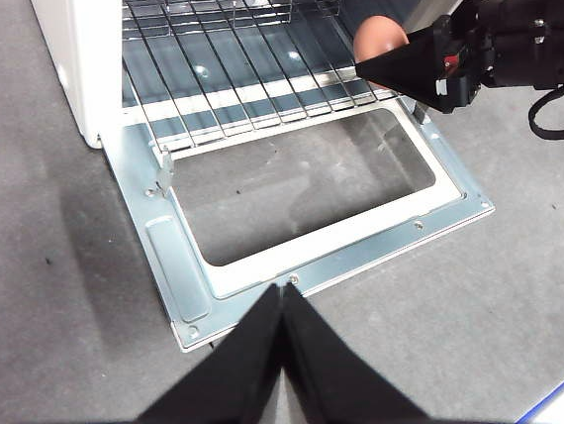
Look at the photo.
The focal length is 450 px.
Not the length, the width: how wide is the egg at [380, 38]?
About 4.1 cm
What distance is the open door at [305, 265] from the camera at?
About 34.6 cm
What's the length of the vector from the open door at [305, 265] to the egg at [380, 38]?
About 19.6 cm
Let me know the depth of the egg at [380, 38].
About 37.3 cm
